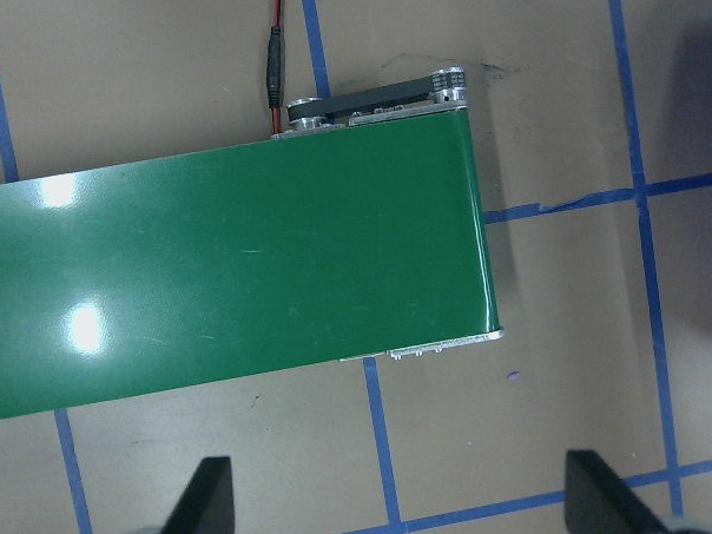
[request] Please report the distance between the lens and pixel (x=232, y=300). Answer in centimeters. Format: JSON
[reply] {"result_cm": 36.2}
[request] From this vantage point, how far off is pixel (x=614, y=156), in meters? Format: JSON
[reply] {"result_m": 0.433}
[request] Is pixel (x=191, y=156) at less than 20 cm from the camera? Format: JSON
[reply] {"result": false}
